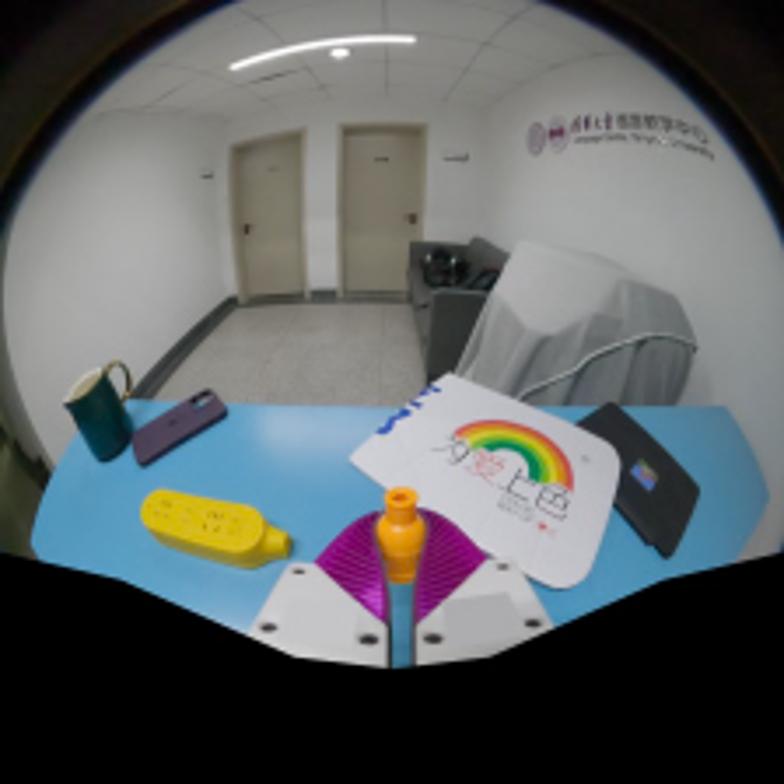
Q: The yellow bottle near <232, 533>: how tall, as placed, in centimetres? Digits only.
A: 3.4
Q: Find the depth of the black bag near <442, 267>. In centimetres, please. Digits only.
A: 233.7
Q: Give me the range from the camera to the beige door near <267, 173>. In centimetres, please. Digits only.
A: 251.5
